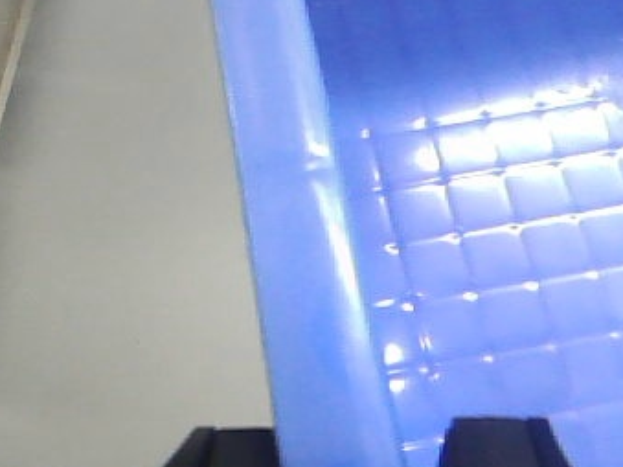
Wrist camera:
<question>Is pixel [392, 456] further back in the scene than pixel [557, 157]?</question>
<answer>nope</answer>
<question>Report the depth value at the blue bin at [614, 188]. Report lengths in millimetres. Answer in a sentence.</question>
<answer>It's roughly 302 mm from the lens.</answer>
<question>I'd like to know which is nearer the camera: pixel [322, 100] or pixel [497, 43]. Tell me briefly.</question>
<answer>Looks like pixel [322, 100].</answer>
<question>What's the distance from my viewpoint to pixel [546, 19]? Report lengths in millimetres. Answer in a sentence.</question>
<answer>The camera is 355 mm from pixel [546, 19].</answer>
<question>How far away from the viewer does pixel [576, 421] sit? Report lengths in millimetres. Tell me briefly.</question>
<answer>Estimated at 275 mm.</answer>
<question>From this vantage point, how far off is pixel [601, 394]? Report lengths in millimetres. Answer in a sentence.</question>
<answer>Its depth is about 273 mm.</answer>
